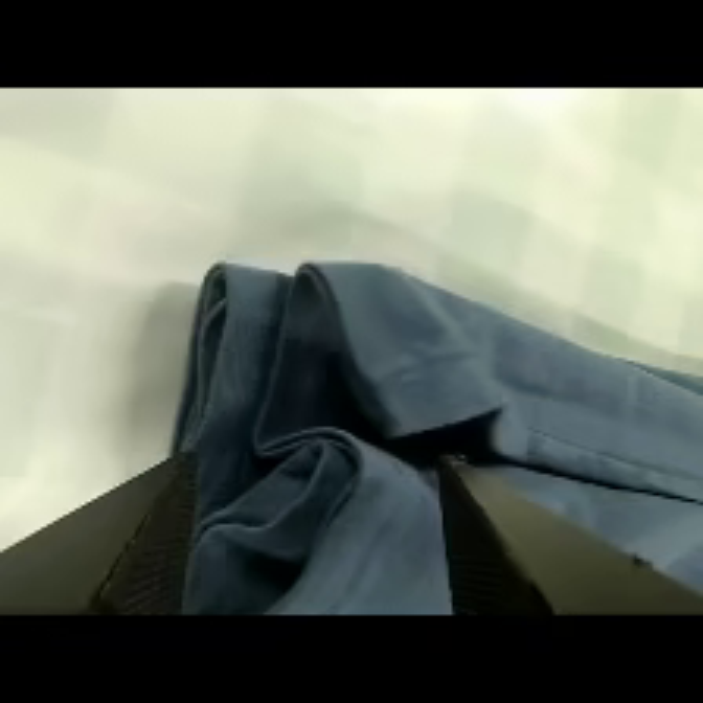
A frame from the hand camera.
Q: what is distance of point (111, 211) to the camera
A: 188 mm
Q: Camera distance of point (340, 152)?
A: 227 mm
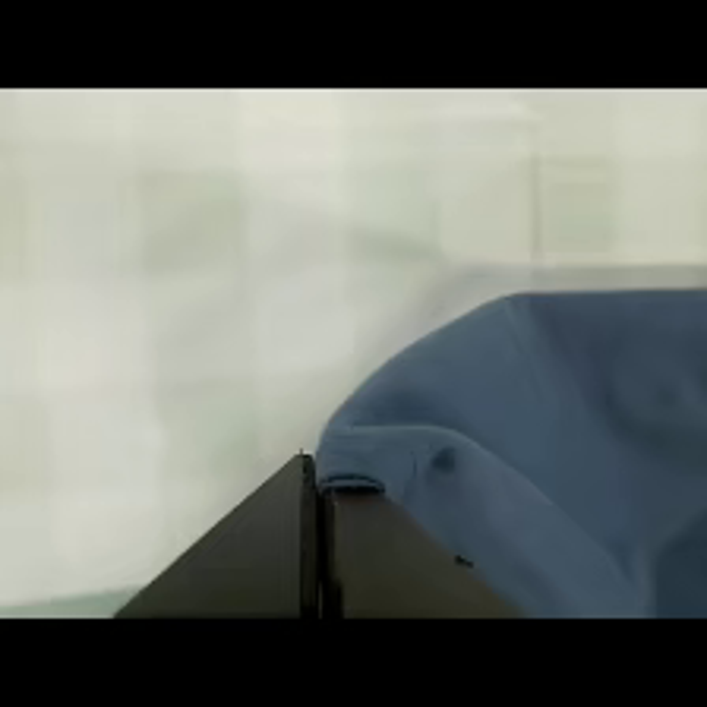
Q: what is distance of point (304, 433) to the camera
A: 301 mm
Q: Camera distance of point (320, 377)?
A: 300 mm
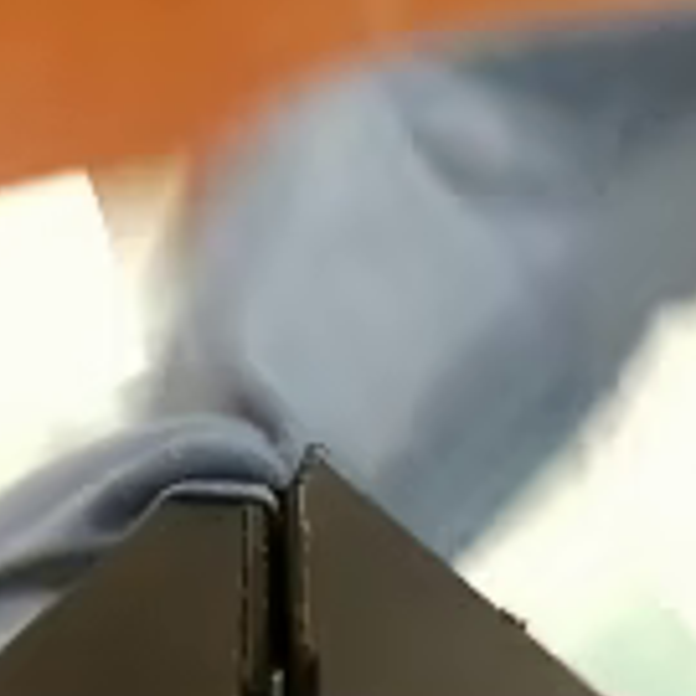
Q: what is distance of point (636, 482) to the camera
A: 1060 mm
Q: Camera distance of point (7, 131)?
A: 804 mm
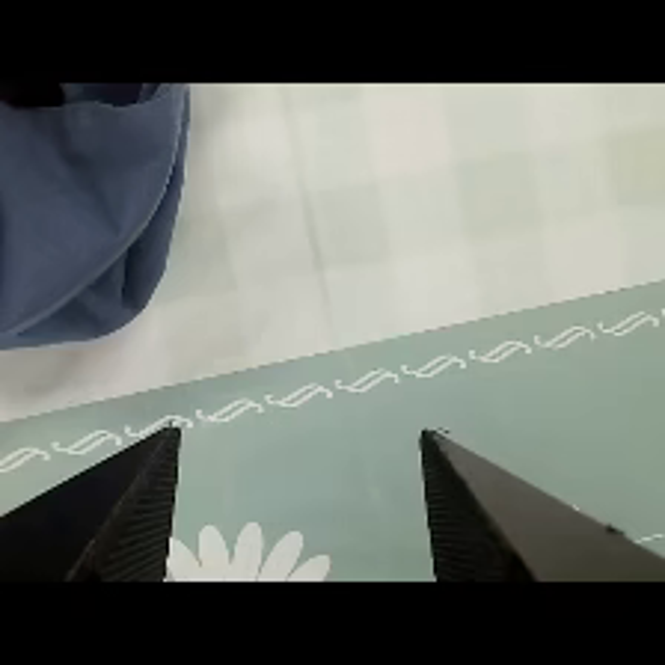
Q: what is distance of point (479, 360) to the camera
A: 358 mm
Q: Camera distance of point (613, 247)?
A: 362 mm
